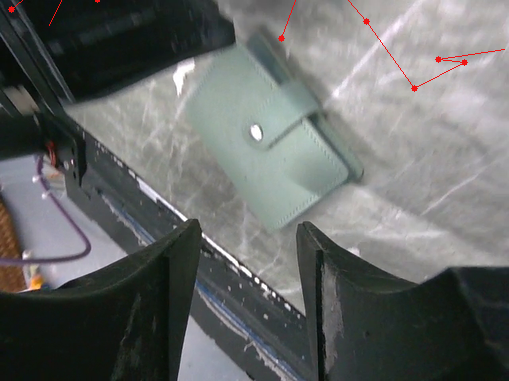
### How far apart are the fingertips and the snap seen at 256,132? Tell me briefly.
Distance is 2.4 inches.

